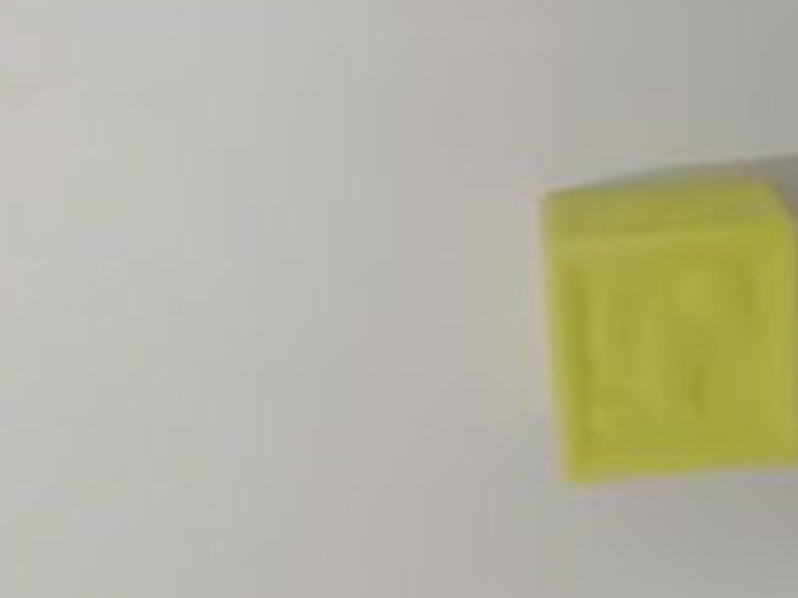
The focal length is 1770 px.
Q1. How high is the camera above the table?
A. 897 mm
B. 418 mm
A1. B.

